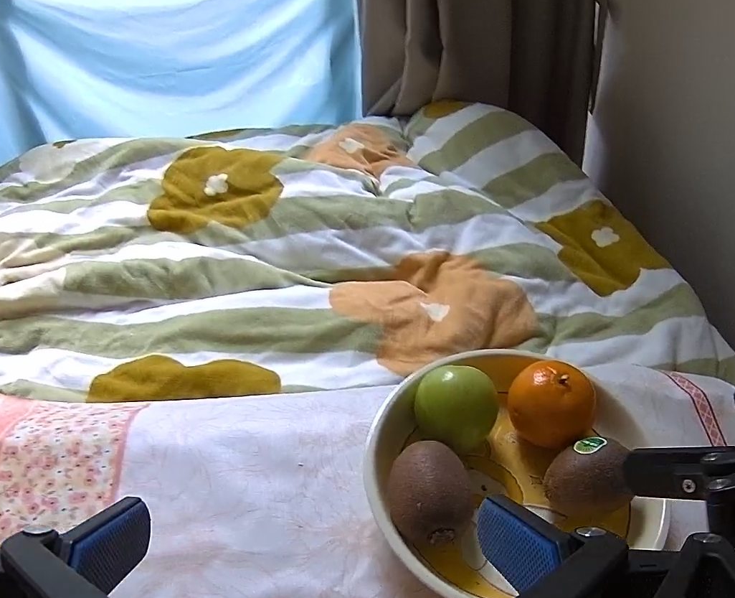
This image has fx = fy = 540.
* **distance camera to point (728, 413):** 36.8 cm
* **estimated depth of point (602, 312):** 74.1 cm
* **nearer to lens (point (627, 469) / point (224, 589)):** Point (627, 469)
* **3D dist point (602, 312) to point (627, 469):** 61.1 cm
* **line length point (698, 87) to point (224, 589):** 117.1 cm
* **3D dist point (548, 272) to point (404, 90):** 63.2 cm
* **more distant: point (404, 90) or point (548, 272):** Point (404, 90)
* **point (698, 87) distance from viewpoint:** 89.1 cm
